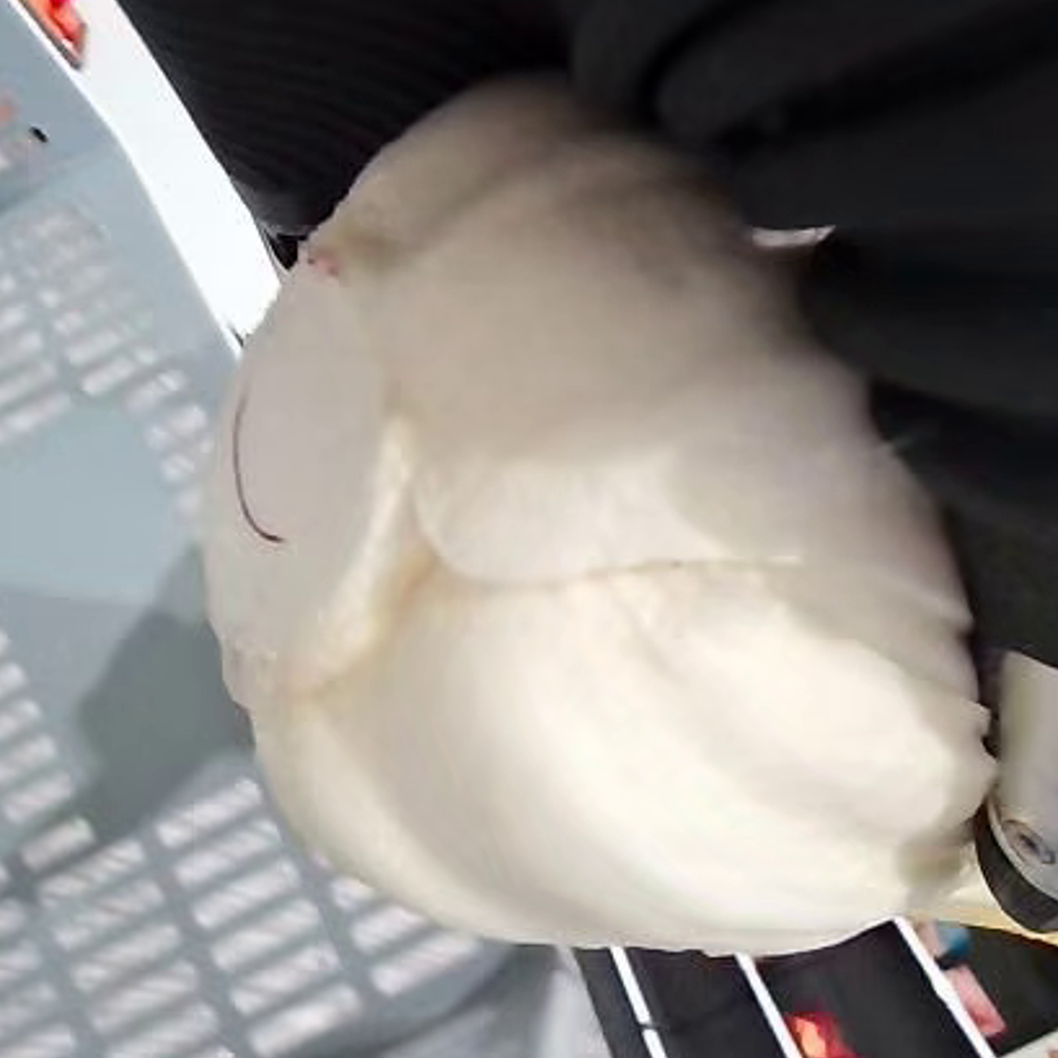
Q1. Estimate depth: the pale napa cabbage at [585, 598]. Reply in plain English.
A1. The pale napa cabbage at [585, 598] lies at roughly 7.8 centimetres from the camera.

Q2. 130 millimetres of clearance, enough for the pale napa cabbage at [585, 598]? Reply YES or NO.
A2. YES.

